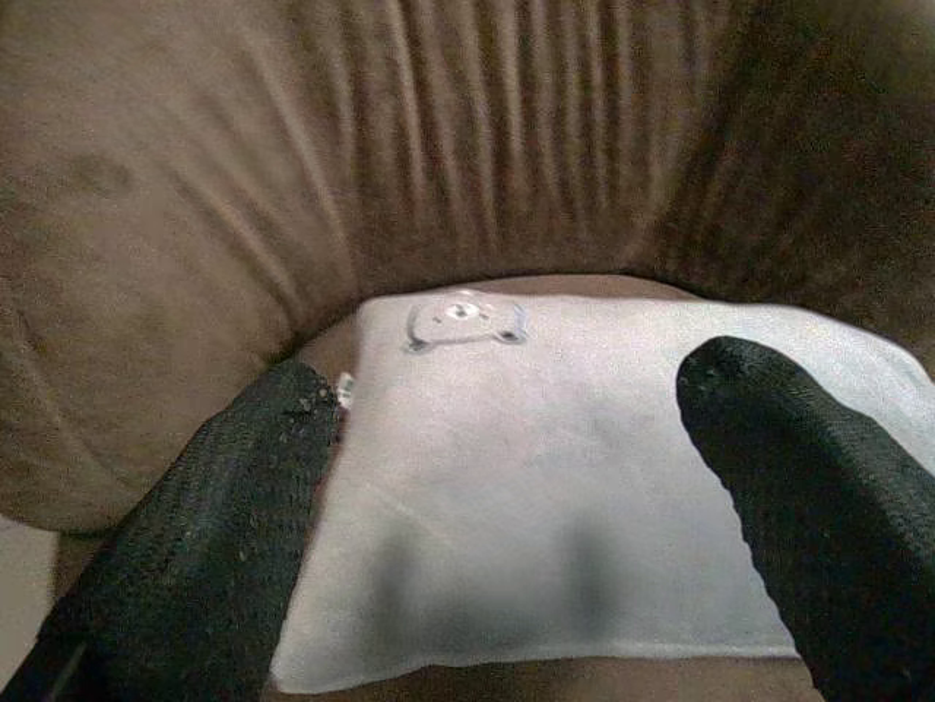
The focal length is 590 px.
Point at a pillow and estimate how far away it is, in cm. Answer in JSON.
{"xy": [528, 508], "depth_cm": 26.6}
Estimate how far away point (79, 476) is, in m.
0.28
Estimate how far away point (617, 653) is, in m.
0.27
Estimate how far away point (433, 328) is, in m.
0.35
